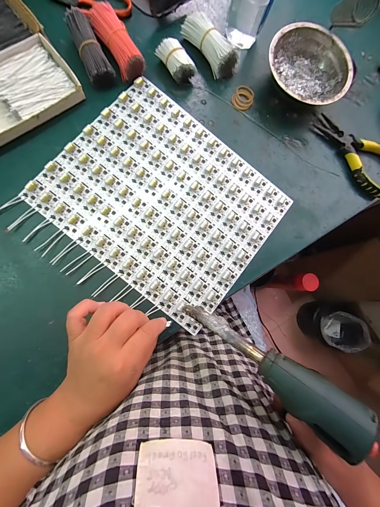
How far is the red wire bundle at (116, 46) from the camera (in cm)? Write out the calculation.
Edge pixels: (86, 0), (134, 80)
Physical size ≈ 12.9 cm
Size in pixels = √((134 - 86)² + (80 - 0)²) = 93 px
Focal length ≈ 220 px
Distance from the camera = focal length × physical size / size in pixels = 220 × 12.9 / 93 = 30.5 cm
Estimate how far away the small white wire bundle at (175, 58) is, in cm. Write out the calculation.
Edge pixels: (161, 40), (190, 79)
Physical size ≈ 6.8 cm
Size in pixels = √((190 - 161)² + (79 - 40)²) = 49 px
Distance from the camera = focal length × physical size / size in pixels = 220 × 6.8 / 49 = 30.5 cm
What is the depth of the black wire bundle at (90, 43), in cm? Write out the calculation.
Edge pixels: (68, 9), (107, 87)
Physical size ≈ 11.9 cm
Size in pixels = √((107 - 68)² + (87 - 9)²) = 87 px
Distance from the camera = focal length × physical size / size in pixels = 220 × 11.9 / 87 = 30.1 cm
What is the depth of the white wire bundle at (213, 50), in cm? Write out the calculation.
Edge pixels: (187, 15), (232, 74)
Physical size ≈ 10.8 cm
Size in pixels = √((232 - 187)² + (74 - 15)²) = 74 px
Distance from the camera = focal length × physical size / size in pixels = 220 × 10.8 / 74 = 32.1 cm
